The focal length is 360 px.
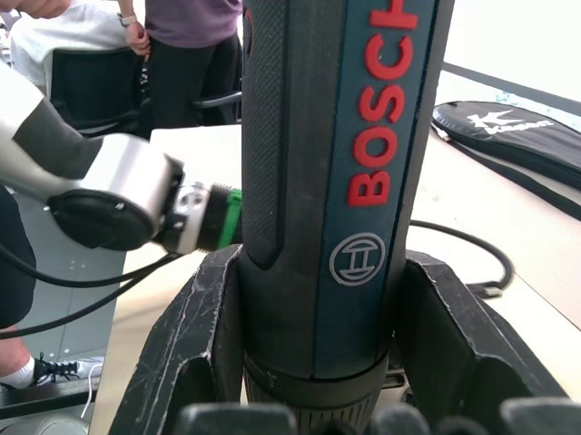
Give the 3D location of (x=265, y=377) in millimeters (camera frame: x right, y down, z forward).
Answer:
(-7, 38, 82)

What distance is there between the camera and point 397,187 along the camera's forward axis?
2.49 inches

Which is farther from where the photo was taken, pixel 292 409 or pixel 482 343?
pixel 292 409

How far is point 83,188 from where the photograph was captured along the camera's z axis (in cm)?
22.3

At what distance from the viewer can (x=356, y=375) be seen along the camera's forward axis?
80mm

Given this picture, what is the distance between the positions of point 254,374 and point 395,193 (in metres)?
0.05

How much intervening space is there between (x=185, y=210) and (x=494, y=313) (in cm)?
22.0

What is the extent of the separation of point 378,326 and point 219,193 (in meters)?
0.20

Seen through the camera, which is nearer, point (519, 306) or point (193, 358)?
point (193, 358)

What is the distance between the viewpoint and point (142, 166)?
0.24 metres

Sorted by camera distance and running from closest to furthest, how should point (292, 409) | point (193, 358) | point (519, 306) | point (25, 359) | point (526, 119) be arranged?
point (193, 358), point (292, 409), point (519, 306), point (526, 119), point (25, 359)

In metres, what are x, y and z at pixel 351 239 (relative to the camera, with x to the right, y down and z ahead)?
(0.010, 0.004, 0.064)

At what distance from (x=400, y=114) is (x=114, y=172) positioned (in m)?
0.22

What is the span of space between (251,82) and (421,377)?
6.6 centimetres

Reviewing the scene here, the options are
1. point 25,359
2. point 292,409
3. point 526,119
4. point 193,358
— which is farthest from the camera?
point 25,359

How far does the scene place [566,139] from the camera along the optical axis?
0.59 meters

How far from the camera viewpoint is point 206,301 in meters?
0.07

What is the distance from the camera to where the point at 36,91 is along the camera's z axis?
231 millimetres

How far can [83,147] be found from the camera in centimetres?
24.0

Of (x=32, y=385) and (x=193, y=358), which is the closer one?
(x=193, y=358)

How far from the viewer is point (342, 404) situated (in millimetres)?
81

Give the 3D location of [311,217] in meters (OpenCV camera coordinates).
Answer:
(0.003, 0.000, 0.062)

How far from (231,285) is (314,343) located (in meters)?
0.02
